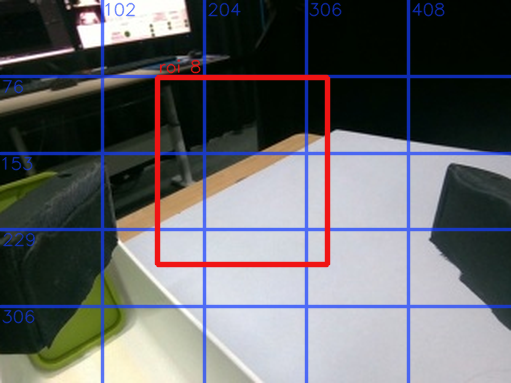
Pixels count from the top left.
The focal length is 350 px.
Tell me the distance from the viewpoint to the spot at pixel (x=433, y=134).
1216 mm.
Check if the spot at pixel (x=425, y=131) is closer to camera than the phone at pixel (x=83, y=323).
No.
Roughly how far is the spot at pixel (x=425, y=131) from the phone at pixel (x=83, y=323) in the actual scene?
1248 mm.
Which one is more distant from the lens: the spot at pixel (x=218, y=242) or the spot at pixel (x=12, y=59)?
The spot at pixel (x=12, y=59).
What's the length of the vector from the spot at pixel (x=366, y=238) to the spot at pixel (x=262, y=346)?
182 mm.
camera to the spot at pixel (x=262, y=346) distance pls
284 mm.
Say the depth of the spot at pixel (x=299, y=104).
1625 mm.
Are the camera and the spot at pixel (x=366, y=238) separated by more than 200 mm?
Yes.
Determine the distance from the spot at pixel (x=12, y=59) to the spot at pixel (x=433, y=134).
1643 mm.
